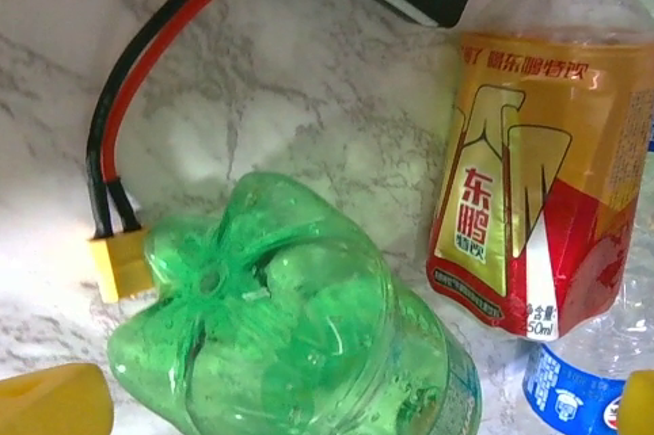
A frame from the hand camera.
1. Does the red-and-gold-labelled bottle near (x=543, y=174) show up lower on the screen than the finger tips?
No.
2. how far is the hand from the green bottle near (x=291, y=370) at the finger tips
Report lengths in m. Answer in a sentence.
The gap between the jaw tips and the green bottle near (x=291, y=370) is about 0.020 m.
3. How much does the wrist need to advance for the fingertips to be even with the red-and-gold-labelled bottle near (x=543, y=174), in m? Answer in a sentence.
The approach-axis offset between the TCP and the red-and-gold-labelled bottle near (x=543, y=174) is 0.069 m.
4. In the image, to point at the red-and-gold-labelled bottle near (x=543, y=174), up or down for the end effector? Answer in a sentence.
For pointing at the red-and-gold-labelled bottle near (x=543, y=174), the required shift in the wrist image is up.
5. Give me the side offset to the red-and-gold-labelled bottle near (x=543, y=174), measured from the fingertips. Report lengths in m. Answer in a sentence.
The arm's lateral step to align the jaws with the red-and-gold-labelled bottle near (x=543, y=174) is 0.050 m to the right.
